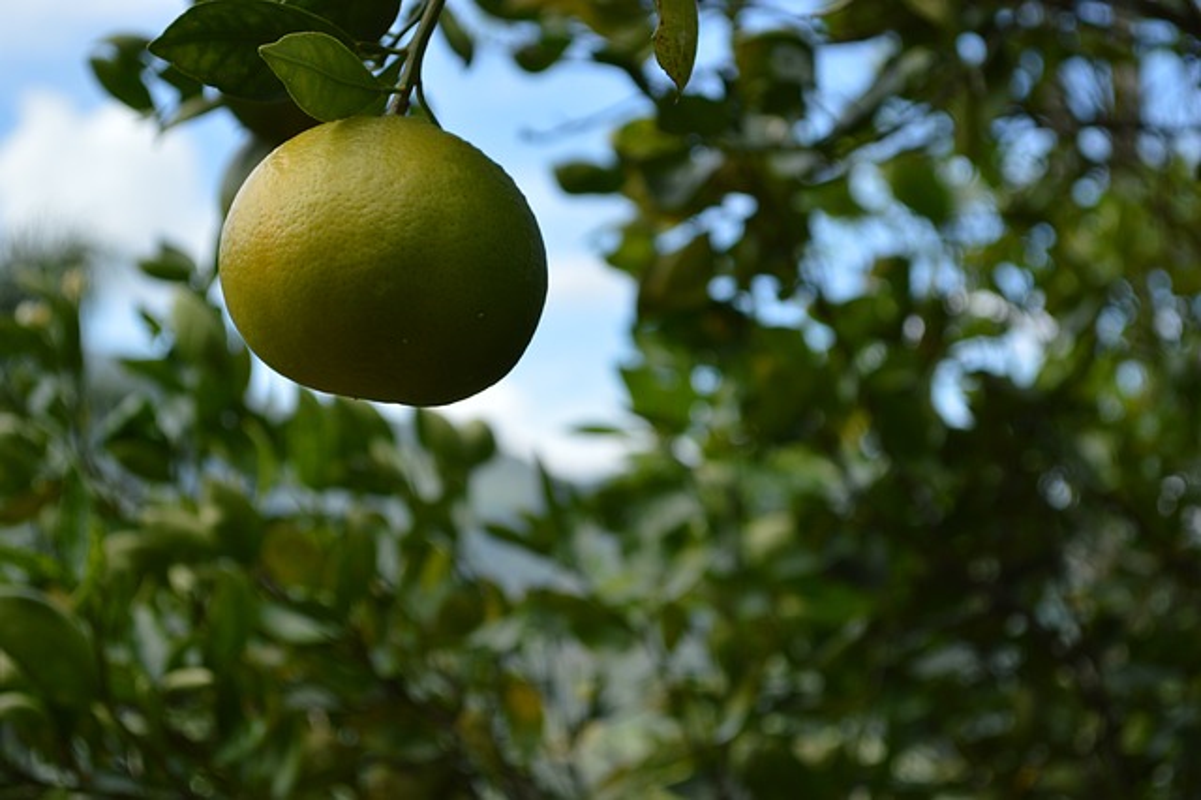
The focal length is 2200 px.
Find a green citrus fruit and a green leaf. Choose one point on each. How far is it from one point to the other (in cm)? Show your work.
Green citrus fruit: pixel (383, 263), depth ~ 55.4 cm
Green leaf: pixel (323, 76), depth ~ 55.5 cm
Gap in the image plane ~ 5.0 cm
Depth gap = 55.5 - 55.4 = 0.1 cm
Distance = sqrt(gap in the image plane**2 + depth gap**2) = sqrt(5.0**2 + 0.1**2) = 5.0 cm
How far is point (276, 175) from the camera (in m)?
0.569
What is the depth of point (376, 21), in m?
0.602
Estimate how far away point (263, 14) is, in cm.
57.0
